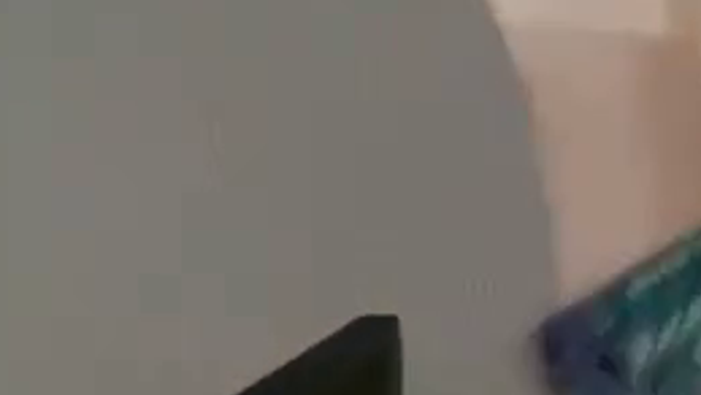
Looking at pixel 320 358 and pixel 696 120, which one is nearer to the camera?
pixel 320 358

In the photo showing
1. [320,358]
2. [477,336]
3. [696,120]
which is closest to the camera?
[320,358]

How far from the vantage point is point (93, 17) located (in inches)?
6.92

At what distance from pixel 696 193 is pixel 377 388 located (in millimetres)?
94

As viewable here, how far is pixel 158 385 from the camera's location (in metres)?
0.145

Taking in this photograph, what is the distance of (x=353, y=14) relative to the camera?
0.177m

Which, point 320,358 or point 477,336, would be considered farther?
point 477,336

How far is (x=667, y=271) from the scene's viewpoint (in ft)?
0.495

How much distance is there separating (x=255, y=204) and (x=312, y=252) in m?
0.013

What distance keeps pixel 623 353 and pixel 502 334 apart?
0.83 inches

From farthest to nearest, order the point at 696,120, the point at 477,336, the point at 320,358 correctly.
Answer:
the point at 696,120
the point at 477,336
the point at 320,358

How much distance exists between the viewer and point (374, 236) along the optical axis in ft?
0.511

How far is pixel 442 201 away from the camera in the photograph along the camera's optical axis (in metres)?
0.159

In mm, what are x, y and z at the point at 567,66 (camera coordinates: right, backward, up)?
(44, -174, 27)

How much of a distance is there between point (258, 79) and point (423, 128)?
0.105 feet

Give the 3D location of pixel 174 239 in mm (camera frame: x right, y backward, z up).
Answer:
(-28, -156, -7)

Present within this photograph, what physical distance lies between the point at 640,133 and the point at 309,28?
68mm

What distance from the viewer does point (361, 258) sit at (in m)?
0.154

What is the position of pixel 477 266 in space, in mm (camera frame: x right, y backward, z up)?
(23, -153, -12)

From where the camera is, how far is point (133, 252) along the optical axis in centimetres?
15.5

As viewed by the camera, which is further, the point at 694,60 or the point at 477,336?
the point at 694,60

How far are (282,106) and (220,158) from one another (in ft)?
0.049

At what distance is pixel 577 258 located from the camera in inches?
6.09
